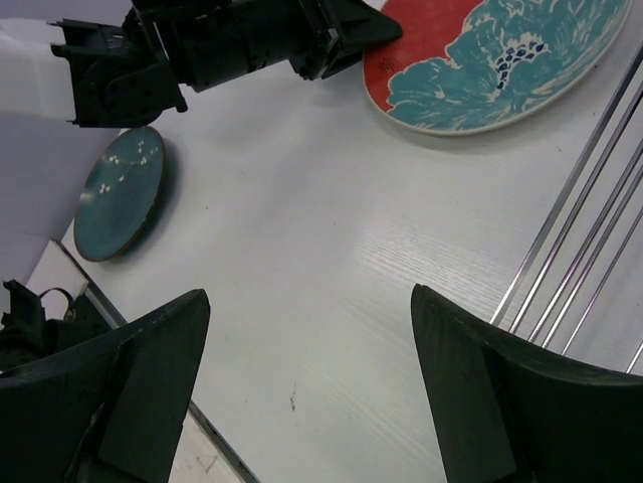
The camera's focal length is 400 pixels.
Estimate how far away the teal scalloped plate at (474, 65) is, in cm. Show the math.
Physical size ~ 19.0 cm
Opposite edges: (364, 67), (592, 67)
Apparent size = 592 - 364 = 228 px
Distance = focal length * physical size / apparent size = 400 * 19.0 / 228 = 33.3 cm
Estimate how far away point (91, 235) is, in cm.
58.4
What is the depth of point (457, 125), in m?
0.31
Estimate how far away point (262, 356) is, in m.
0.37
